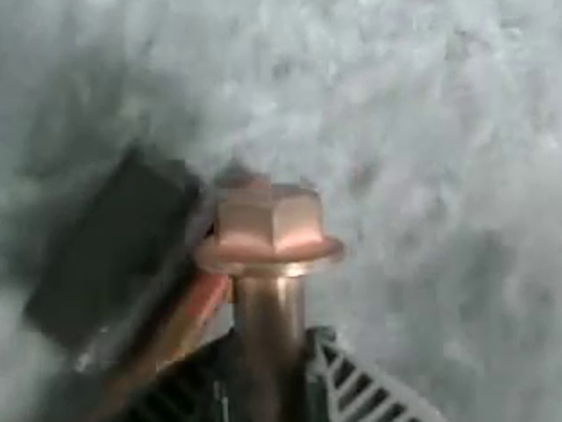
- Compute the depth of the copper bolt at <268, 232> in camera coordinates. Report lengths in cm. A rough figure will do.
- 11 cm from the camera.
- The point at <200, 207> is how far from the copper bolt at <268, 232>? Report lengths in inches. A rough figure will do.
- Estimated: 1 in.
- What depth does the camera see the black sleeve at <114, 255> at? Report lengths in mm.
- About 128 mm.
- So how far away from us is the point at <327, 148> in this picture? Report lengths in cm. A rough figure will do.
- It's about 14 cm away.
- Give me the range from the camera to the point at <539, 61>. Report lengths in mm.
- I'd say 149 mm.
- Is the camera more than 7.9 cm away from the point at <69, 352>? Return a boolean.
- True
